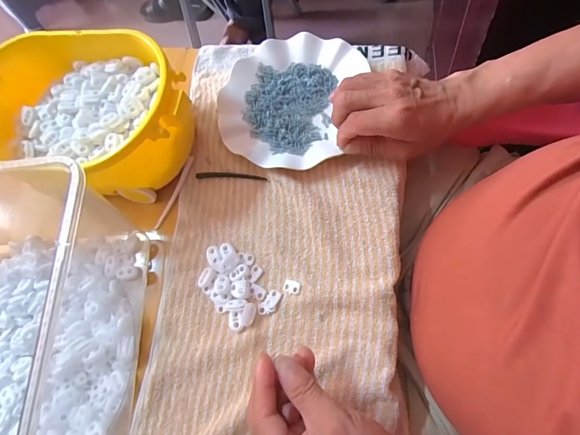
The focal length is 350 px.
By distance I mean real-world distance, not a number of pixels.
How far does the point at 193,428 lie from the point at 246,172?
0.865ft

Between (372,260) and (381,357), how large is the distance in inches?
3.61

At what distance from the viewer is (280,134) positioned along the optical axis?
0.41 meters

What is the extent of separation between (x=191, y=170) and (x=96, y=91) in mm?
129

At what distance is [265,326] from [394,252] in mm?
150

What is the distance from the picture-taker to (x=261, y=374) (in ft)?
0.84

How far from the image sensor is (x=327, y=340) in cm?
33.3

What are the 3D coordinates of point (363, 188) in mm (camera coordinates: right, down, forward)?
(82, -32, 375)

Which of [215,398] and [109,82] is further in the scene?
[109,82]

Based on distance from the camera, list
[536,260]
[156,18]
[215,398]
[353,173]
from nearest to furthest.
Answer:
1. [536,260]
2. [215,398]
3. [353,173]
4. [156,18]

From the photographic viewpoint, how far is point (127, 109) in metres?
0.39

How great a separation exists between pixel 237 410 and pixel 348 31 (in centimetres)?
105.5

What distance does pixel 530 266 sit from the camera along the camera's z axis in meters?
0.23

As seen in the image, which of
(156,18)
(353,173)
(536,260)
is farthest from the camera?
(156,18)

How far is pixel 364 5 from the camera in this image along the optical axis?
1085mm

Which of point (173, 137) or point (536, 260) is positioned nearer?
point (536, 260)

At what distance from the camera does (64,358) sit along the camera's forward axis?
0.36 meters

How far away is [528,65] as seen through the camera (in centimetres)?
32.4

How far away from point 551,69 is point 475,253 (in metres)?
0.21

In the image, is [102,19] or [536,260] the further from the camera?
[102,19]

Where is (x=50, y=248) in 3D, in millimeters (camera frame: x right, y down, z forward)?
(-259, 33, 400)

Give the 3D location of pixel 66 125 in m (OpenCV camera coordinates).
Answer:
(-0.248, -0.103, 0.408)

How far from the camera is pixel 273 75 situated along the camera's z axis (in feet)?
1.43
